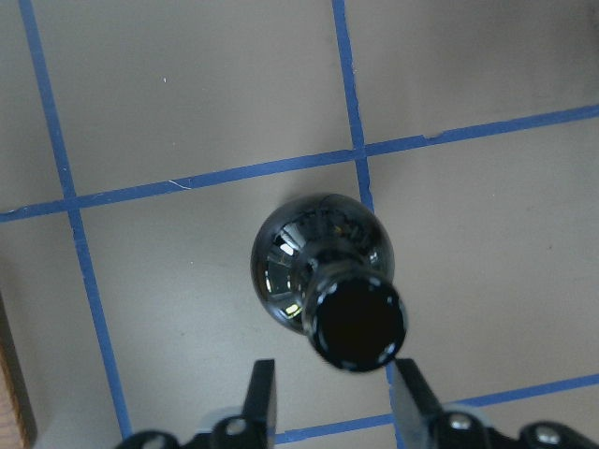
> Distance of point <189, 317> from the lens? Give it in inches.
14.7 inches.
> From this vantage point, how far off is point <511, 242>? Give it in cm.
37.5 centimetres.
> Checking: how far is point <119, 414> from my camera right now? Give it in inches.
15.1 inches.
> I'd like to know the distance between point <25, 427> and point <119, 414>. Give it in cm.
8.3 centimetres.
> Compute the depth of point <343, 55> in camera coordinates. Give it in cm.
34.8 centimetres.
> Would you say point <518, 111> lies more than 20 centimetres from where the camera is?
Yes.
